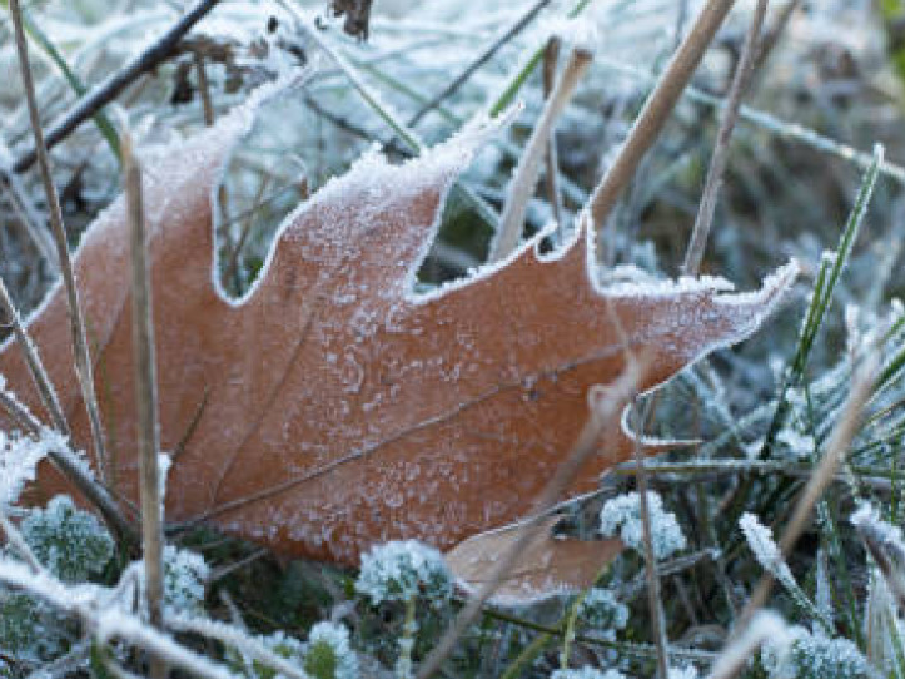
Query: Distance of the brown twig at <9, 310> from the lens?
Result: I'd say 26.9 cm.
